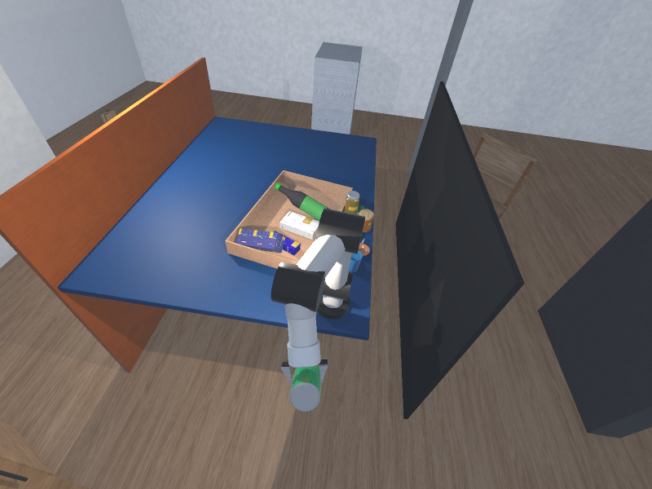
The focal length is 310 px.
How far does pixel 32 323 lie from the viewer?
1.877 metres

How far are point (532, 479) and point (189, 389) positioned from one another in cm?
178.3

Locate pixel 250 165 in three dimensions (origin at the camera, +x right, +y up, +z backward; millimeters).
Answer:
(-452, 476, -1874)

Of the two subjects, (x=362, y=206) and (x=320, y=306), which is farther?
(x=362, y=206)

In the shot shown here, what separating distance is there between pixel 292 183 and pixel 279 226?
37.1 cm

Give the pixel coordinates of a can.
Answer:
[306,389]

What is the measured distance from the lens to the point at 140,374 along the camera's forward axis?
1.722 meters

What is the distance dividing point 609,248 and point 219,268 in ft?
6.692

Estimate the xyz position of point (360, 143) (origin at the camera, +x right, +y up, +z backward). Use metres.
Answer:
(0.240, 0.697, -2.166)

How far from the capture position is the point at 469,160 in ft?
4.213

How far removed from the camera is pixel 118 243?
1.362 m

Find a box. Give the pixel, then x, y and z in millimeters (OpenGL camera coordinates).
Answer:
(299, 225), at (-124, 90, -1470)

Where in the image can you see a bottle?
(303,201)

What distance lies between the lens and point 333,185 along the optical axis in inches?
66.10

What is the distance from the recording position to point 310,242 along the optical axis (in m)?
1.452

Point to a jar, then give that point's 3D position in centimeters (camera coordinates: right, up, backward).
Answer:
[352, 202], at (12.6, 19.9, -148.4)

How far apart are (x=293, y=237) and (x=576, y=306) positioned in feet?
5.765

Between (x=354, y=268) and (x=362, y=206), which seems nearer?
(x=354, y=268)

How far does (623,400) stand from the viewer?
1.509 m

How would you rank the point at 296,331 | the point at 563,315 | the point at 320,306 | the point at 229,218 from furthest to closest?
the point at 563,315
the point at 229,218
the point at 320,306
the point at 296,331

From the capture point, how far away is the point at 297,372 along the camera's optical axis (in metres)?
0.815
